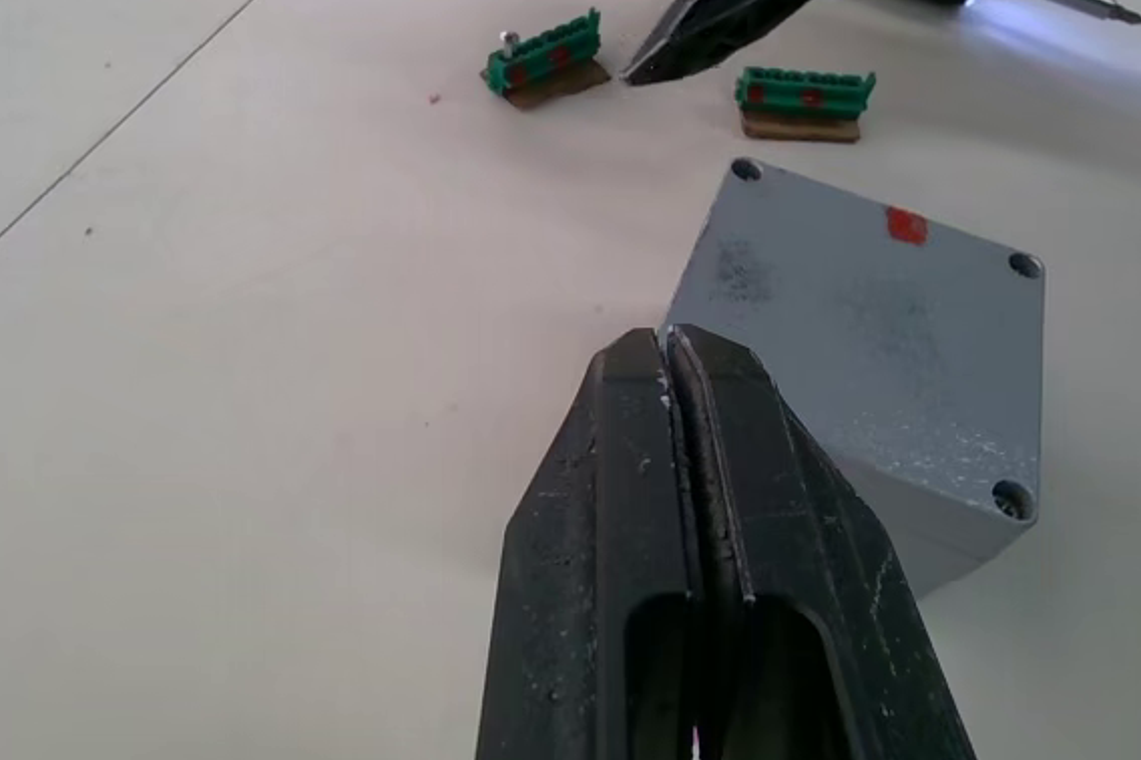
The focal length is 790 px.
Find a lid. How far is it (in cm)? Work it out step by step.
Location: (858, 294)
Edges: (688, 267), (1039, 395)
Span in pixels = √((1039 − 688)² + (395 − 267)²) = 374 px
Physical span ≈ 7.1 cm
Depth = focal length × physical span ÷ span in pixels = 790 × 7.1 ÷ 374 = 15.0 cm
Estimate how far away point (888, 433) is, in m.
0.14
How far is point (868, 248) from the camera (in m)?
0.17
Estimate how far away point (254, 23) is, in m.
0.27
